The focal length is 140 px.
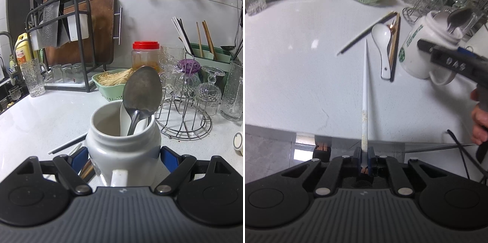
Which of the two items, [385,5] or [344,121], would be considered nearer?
[344,121]

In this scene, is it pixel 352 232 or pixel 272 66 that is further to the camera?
pixel 272 66

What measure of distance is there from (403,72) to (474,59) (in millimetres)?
152

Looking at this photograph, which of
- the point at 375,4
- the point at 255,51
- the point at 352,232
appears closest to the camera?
the point at 352,232

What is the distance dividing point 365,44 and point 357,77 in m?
0.084

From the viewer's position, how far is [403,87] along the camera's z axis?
0.248 m

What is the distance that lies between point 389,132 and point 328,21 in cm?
28.1

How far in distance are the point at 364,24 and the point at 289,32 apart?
177 millimetres

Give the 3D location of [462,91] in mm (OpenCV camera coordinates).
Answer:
(241, -74, 288)

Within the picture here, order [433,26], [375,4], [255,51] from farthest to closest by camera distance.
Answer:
[375,4], [255,51], [433,26]

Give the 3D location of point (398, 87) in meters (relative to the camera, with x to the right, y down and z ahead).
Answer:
(0.059, -0.063, 0.247)

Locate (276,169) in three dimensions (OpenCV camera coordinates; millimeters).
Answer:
(-713, 389, 904)

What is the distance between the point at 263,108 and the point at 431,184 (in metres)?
0.248

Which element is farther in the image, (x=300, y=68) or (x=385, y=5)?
(x=385, y=5)

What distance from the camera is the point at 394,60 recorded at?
261 millimetres

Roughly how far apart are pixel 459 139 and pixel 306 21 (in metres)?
0.439

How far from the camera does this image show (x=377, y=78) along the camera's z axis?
242mm

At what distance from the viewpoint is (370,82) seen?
0.237 meters

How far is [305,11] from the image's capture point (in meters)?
0.258

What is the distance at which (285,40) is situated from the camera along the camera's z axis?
22.6 cm

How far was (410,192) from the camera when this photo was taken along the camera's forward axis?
6.0cm

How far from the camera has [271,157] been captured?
921mm

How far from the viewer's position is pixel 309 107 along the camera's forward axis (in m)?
0.206
